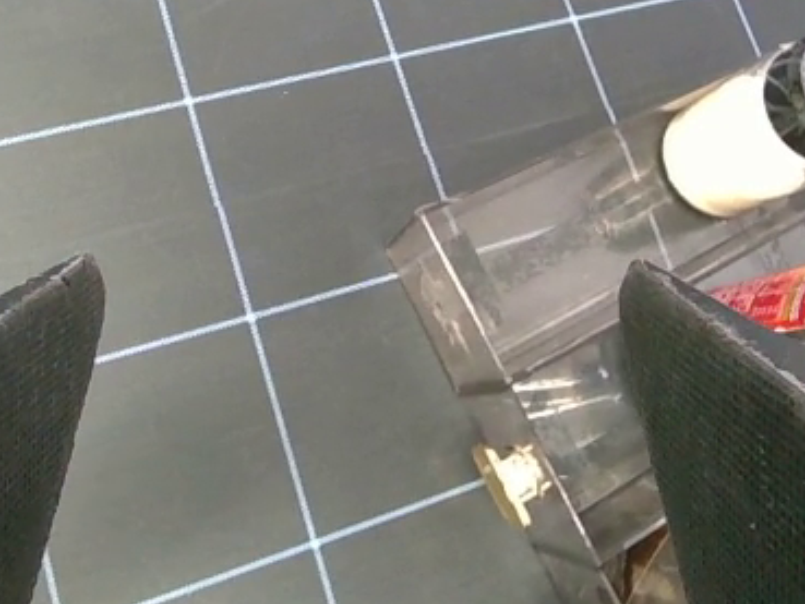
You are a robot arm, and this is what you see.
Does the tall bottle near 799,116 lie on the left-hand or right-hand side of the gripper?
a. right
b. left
a
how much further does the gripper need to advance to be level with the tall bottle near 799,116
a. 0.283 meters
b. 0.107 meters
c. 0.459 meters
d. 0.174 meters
d
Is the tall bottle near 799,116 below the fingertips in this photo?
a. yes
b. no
b
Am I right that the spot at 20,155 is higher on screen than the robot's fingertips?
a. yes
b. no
a
